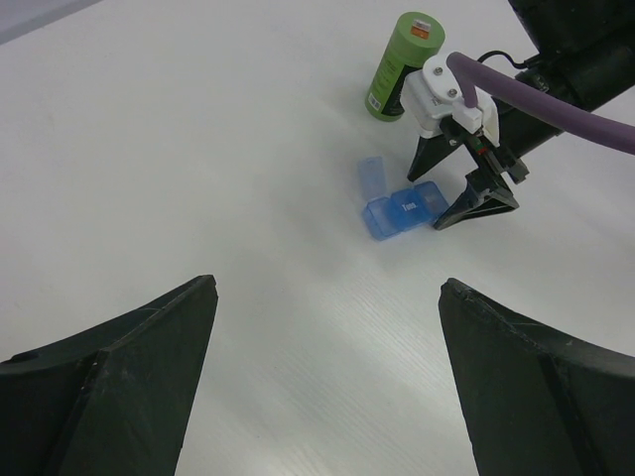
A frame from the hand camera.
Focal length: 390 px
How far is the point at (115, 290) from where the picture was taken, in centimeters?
32.1
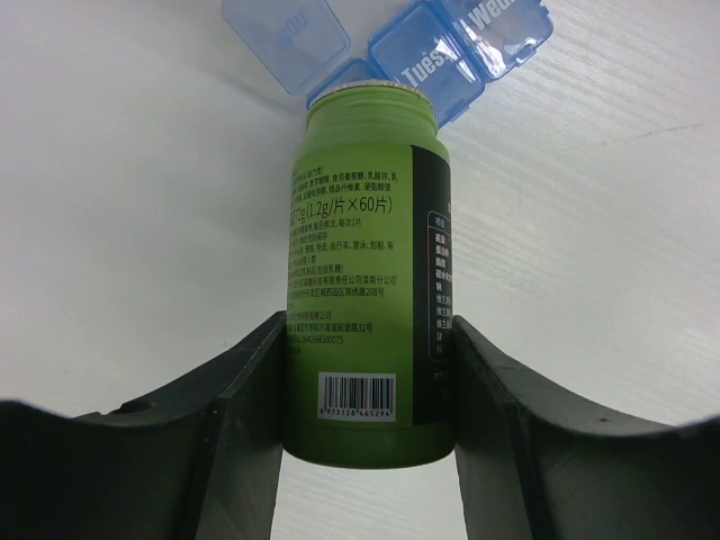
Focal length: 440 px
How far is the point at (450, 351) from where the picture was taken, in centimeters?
11.5
